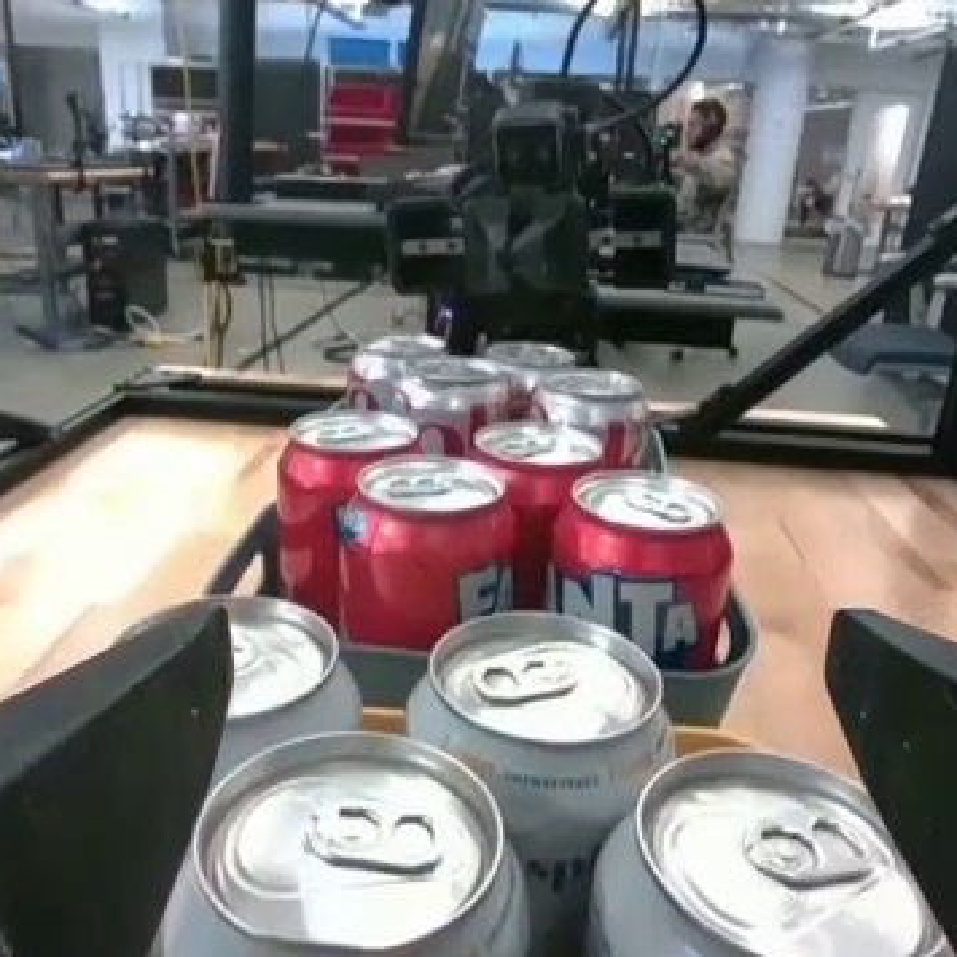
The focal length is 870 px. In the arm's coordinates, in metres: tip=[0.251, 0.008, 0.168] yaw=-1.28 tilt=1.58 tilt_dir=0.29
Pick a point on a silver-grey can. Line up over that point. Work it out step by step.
Silver-grey can: at (751, 869)
Going straight down, the gripper lands: below the image
Offset right in the image ≈ 0.049 m
Offset up in the image ≈ 0.032 m
Image right, in the arm's axes = (cos(yaw), sin(yaw)) = (cos(-1.28), sin(-1.28)) = (0.287, -0.958)
Image up, in the arm's axes = (-sin(yaw), cos(yaw)) = (0.958, 0.287)
Move = offset right × image right + offset up × image up = 0.049 × (0.287, -0.958) + 0.032 × (0.958, 0.287) = (0.045, -0.038) m
Target = tip + move = (0.251, 0.008) + (0.045, -0.038) = (0.296, -0.030) m
Distance to move = √(0.045² + (-0.038)²) = 0.059 m
Already lined up (within 0.02 m)? 0.059 ≥ 0.02, so no
